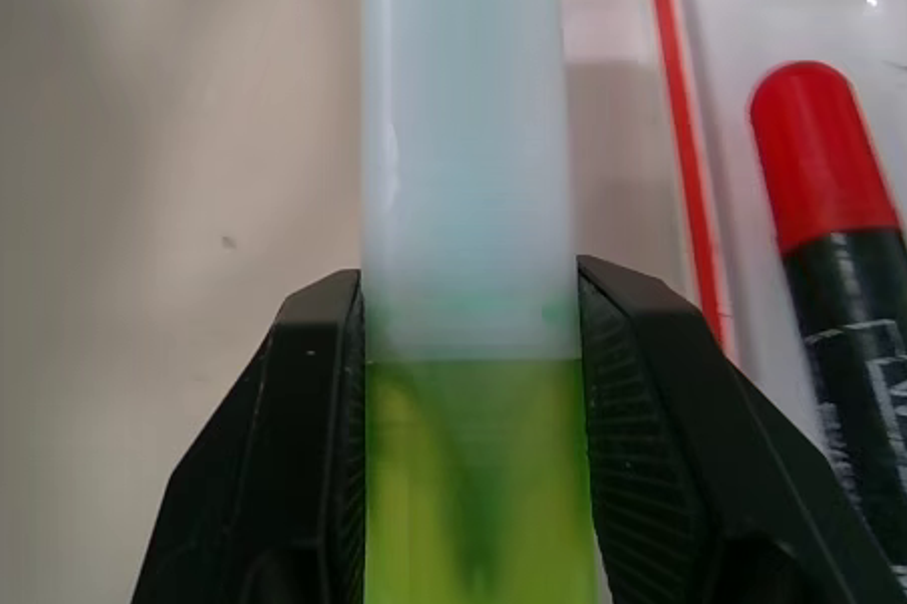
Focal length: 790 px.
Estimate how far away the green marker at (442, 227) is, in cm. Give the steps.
Real size ≈ 2.4 cm
Opposite edges: (364, 227), (572, 227)
Apparent size = 572 − 364 = 208 px
Depth = focal length × real size / apparent size = 790 × 2.4 / 208 = 9.1 cm
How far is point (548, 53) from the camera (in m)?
0.096
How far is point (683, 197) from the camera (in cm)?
13.8
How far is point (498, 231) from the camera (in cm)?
8.9
